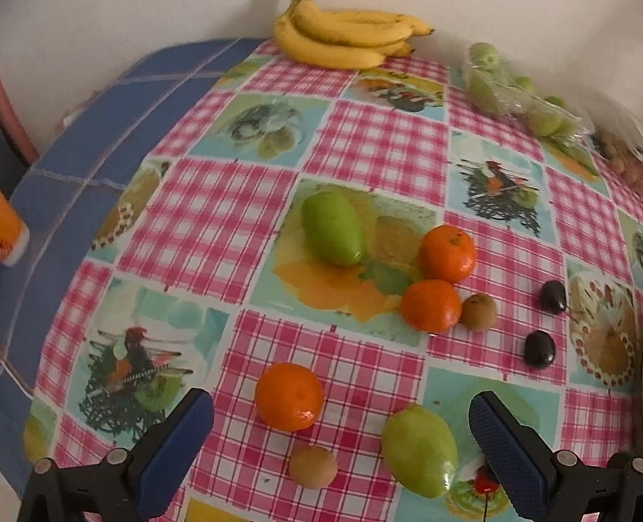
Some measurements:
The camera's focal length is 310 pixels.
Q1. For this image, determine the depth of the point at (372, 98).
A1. 31.2cm

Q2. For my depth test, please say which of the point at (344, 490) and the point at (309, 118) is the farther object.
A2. the point at (309, 118)

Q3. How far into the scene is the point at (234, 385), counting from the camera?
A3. 17.0cm

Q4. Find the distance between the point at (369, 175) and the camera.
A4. 25.2cm

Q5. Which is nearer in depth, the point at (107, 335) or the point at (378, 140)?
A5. the point at (107, 335)

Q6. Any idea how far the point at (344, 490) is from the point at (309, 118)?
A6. 31.6cm

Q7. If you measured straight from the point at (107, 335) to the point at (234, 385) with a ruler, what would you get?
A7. 11.0cm

